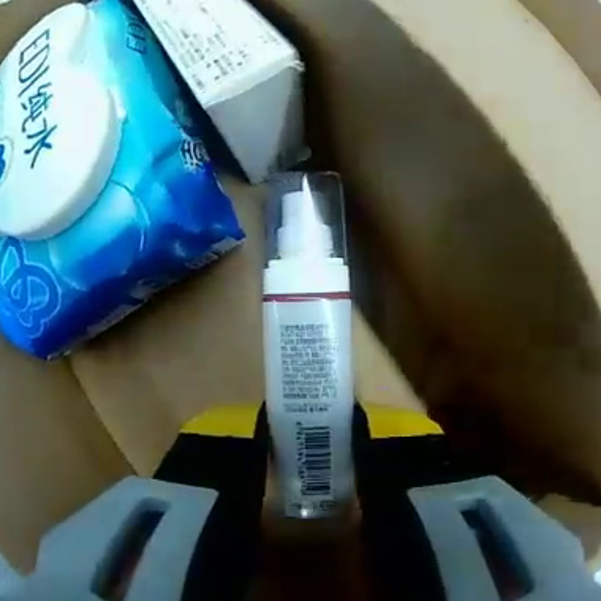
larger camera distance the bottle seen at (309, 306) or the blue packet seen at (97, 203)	the bottle
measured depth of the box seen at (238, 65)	7 centimetres
